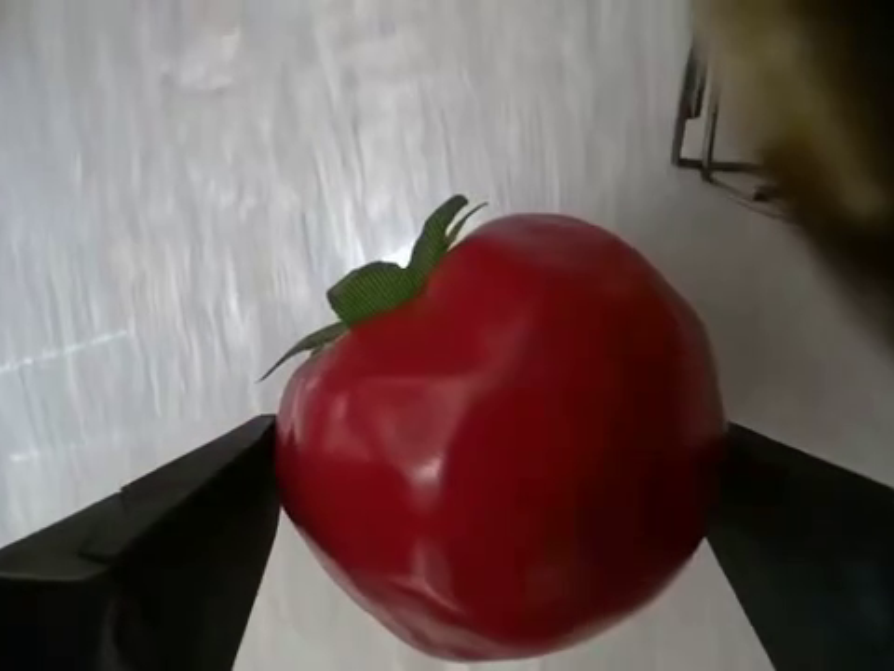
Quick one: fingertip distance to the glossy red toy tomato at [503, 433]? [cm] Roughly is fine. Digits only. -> 4
